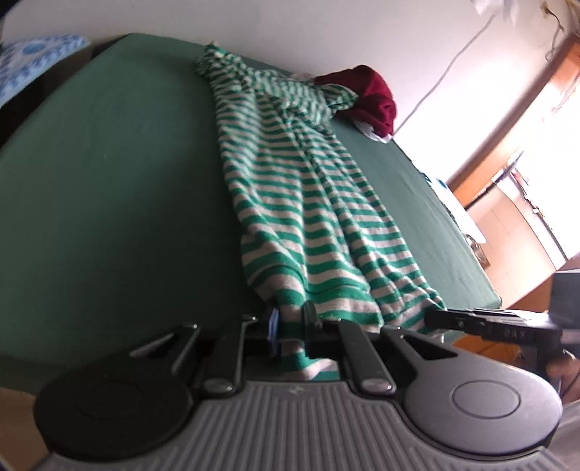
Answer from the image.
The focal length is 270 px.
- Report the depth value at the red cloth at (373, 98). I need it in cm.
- 56.2 centimetres.
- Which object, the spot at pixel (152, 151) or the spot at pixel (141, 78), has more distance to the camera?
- The spot at pixel (141, 78).
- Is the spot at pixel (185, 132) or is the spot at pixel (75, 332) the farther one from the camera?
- The spot at pixel (185, 132).
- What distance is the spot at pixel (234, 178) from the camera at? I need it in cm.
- 23.4 centimetres.
